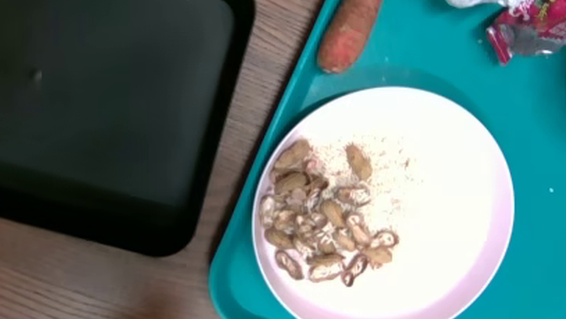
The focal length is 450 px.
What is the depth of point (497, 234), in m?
0.330
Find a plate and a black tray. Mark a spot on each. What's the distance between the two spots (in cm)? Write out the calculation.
Plate: at (440, 184), depth ≈ 32.8 cm
Black tray: at (11, 59), depth ≈ 30.6 cm
Gap in the image plane ≈ 31.3 cm
Depth gap = 32.8 − 30.6 = 2.2 cm
Distance = √(gap in the image plane² + depth gap²) = √(31.3² + 2.2²) = 31.4 cm
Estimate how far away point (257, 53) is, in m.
0.315
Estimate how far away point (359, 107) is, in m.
0.312
